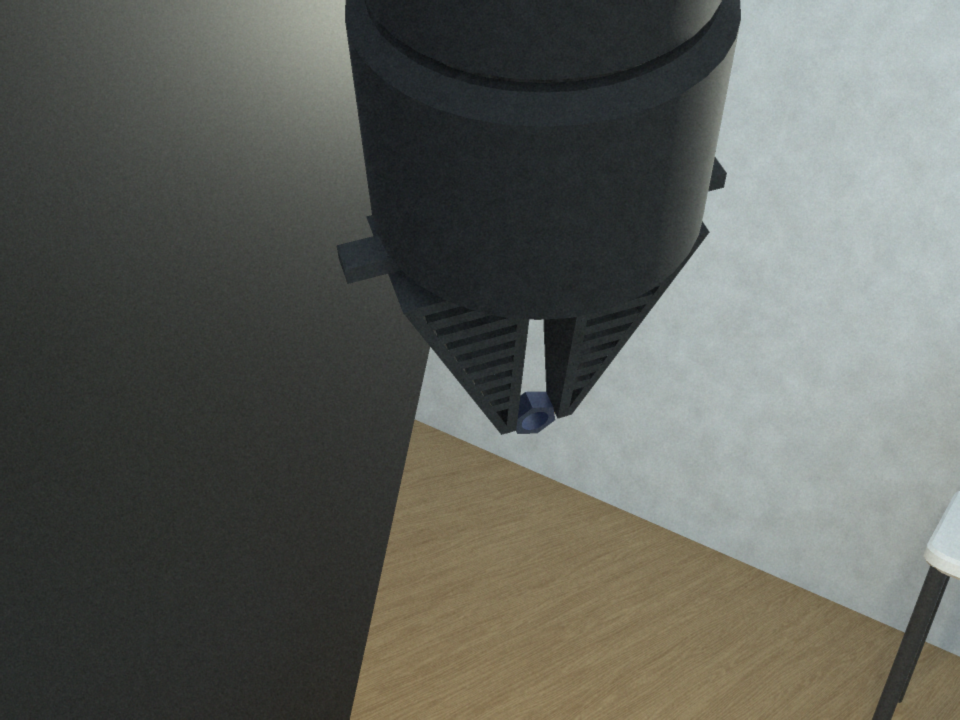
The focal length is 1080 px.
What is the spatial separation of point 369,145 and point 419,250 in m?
0.03

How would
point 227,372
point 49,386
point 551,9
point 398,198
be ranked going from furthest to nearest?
point 227,372
point 49,386
point 398,198
point 551,9

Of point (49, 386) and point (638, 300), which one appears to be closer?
point (638, 300)

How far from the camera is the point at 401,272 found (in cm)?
26.6

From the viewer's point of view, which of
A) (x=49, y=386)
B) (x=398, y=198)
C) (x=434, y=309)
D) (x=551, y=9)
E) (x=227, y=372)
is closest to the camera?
(x=551, y=9)

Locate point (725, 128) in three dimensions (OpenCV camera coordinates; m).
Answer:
(0.571, -0.539, 2.525)

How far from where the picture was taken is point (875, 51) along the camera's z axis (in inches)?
92.00

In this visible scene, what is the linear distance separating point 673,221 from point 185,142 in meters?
0.30

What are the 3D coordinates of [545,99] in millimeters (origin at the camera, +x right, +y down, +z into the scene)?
(12, -48, 199)

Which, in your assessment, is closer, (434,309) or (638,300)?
(434,309)

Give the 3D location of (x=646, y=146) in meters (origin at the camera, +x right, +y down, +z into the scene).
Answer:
(0.032, -0.041, 0.209)

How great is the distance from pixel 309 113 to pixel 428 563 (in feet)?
6.11

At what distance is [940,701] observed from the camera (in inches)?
87.24

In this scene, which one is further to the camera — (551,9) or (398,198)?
(398,198)

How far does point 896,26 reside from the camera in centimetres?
230.9

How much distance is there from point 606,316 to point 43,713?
37.9cm

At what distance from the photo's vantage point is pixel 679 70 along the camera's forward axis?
20.4 cm

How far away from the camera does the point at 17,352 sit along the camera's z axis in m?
0.44

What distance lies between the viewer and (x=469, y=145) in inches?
8.12

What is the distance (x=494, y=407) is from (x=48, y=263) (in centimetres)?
22.4

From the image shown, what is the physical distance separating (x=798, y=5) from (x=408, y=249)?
2402 millimetres

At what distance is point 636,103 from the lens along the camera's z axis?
0.20m

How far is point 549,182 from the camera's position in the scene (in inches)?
8.27
